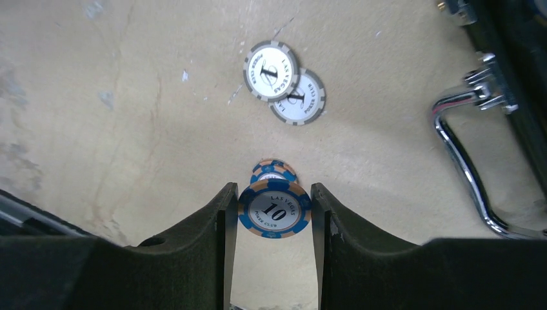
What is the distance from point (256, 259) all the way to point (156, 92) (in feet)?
0.573

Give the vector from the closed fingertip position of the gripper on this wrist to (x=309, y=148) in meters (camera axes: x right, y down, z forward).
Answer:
(0.024, -0.024, 0.058)

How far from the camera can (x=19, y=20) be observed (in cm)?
23.5

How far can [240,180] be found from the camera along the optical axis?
0.778 ft

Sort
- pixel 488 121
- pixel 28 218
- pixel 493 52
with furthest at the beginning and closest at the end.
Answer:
pixel 28 218 > pixel 488 121 > pixel 493 52

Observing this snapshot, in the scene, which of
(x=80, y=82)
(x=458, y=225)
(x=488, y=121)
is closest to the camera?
(x=488, y=121)

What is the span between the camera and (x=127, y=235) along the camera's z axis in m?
0.310

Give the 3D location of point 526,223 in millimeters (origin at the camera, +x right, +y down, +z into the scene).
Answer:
(164, 42, 183)

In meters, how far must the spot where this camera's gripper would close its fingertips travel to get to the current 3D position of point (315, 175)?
0.072

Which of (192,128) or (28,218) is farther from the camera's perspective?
(28,218)

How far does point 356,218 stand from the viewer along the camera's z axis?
0.314 feet

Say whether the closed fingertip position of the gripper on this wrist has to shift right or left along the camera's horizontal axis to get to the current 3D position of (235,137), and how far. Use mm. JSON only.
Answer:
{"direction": "left", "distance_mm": 32}

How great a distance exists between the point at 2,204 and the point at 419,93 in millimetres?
481

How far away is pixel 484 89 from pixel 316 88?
92 mm

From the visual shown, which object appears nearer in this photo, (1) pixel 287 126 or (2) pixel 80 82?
(1) pixel 287 126

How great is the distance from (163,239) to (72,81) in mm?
246

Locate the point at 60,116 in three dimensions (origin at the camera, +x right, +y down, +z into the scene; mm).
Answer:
(-210, -41, 266)

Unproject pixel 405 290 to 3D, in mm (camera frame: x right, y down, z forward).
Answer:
(20, 20, 43)

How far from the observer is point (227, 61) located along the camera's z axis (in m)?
0.199

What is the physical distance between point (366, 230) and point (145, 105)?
0.704 ft

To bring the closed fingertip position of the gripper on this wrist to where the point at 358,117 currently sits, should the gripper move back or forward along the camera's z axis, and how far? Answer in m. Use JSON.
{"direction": "forward", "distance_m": 0.039}

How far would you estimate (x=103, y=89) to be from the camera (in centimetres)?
23.9

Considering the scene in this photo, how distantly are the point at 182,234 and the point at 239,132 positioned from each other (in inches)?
5.71

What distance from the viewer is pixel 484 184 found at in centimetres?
18.2

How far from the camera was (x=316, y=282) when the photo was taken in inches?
10.25

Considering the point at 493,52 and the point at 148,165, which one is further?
the point at 148,165

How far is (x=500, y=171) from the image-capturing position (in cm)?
17.6
